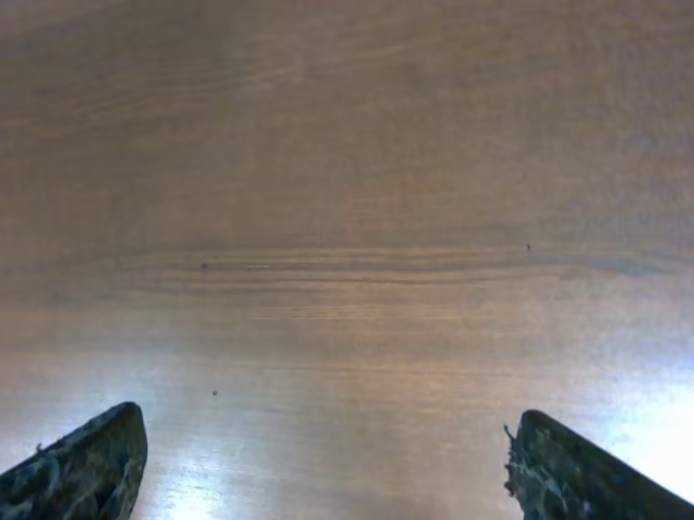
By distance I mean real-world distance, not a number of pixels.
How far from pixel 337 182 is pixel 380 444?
0.22 meters

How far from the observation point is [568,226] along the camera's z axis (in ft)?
1.09

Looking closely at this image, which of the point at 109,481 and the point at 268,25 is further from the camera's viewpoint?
the point at 268,25

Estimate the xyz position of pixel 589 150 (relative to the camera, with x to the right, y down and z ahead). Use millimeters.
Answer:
(166, -75, 324)

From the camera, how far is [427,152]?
355 mm

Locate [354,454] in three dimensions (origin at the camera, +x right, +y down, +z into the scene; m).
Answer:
(0.007, 0.165, 0.399)

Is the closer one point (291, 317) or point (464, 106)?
point (464, 106)

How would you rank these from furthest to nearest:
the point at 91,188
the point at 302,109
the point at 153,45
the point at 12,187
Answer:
the point at 12,187 > the point at 91,188 > the point at 153,45 > the point at 302,109

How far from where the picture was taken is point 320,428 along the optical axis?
0.41m

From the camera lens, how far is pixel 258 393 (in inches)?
16.56

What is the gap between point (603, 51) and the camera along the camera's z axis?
1.034 feet

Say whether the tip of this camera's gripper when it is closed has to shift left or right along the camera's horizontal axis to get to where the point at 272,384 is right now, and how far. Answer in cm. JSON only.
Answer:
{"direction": "left", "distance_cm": 6.3}

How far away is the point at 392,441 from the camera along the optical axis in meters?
0.39

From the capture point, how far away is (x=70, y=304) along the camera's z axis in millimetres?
475

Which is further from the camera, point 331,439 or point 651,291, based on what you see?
point 331,439

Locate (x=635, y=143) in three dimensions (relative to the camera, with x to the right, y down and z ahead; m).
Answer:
(0.192, -0.078, 0.315)

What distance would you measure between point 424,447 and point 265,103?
12.25 inches

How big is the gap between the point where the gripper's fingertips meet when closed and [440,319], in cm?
28.1

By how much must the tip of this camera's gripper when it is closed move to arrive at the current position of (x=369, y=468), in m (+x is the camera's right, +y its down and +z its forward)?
(0.022, 0.142, 0.302)

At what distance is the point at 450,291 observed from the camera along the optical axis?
36.1 centimetres

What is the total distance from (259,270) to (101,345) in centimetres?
19.9

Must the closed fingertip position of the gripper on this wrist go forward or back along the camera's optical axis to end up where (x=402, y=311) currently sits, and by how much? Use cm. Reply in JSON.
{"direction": "forward", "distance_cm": 27.9}

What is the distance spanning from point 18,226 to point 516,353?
505mm

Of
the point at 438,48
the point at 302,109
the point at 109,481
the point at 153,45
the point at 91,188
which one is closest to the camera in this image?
the point at 109,481

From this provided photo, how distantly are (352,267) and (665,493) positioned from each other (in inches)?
12.67

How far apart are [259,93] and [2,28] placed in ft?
1.00

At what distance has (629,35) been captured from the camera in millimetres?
310
